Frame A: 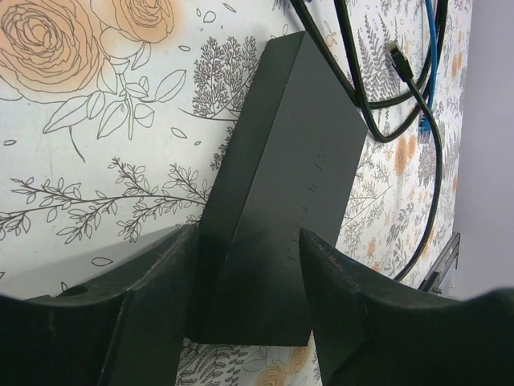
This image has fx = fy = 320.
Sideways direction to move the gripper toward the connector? right
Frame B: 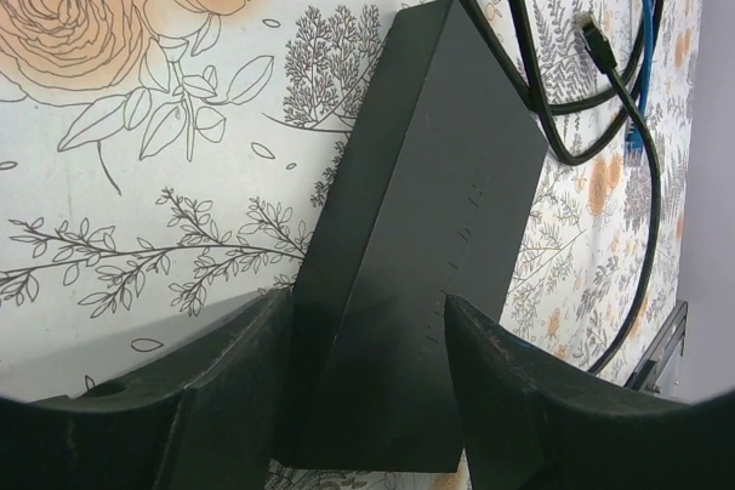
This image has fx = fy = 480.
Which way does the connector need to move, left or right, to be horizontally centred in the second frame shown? left
